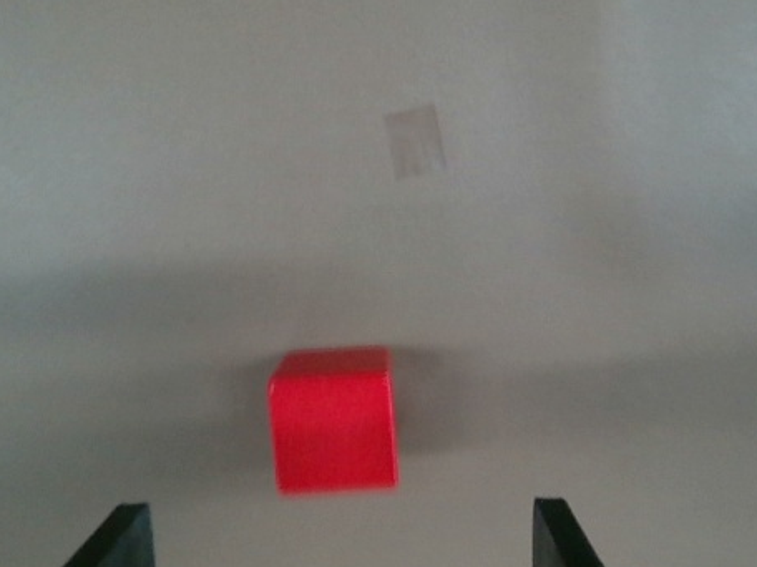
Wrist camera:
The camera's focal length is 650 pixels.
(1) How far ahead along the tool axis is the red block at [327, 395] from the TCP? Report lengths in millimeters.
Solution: 95 millimeters
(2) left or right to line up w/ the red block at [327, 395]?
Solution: left
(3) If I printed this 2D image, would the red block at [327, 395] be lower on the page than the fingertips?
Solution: no
